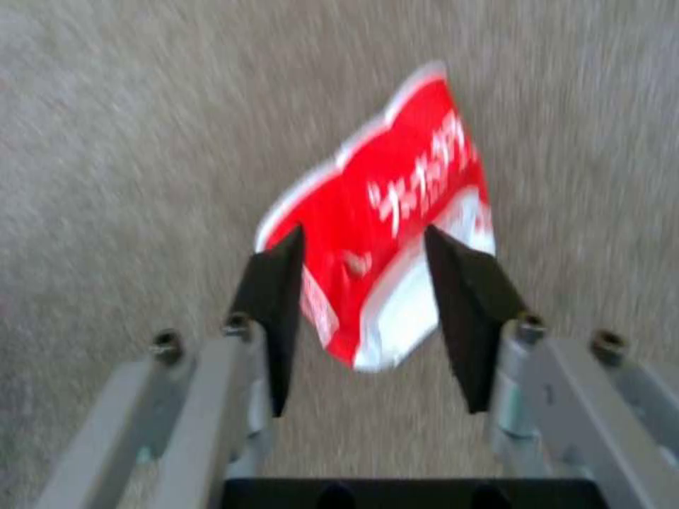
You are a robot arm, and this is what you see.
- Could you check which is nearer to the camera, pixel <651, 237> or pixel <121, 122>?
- pixel <651, 237>
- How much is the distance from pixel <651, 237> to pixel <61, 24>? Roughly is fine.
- 50 cm
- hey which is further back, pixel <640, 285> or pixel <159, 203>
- pixel <159, 203>
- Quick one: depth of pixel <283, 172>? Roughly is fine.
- 27 cm
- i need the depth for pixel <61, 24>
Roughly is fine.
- 31 cm
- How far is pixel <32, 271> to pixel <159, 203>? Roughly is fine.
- 12 cm
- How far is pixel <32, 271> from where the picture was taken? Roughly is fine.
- 28 cm
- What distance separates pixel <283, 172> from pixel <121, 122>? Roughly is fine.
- 15 cm
